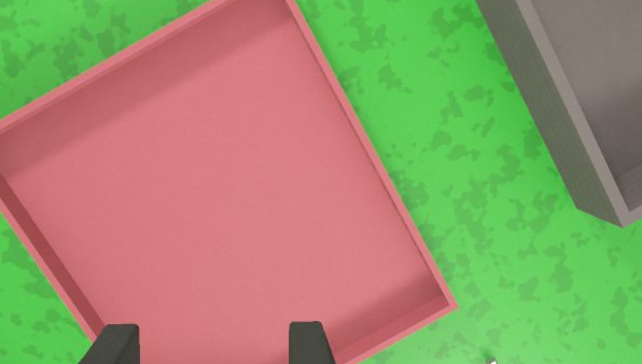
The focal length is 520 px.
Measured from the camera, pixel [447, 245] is 230 mm away.
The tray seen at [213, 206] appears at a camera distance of 213 mm.
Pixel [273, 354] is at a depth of 229 mm.
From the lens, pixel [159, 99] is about 202 mm away.
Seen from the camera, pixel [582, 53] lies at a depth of 217 mm.
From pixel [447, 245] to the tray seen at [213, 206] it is 102 mm.
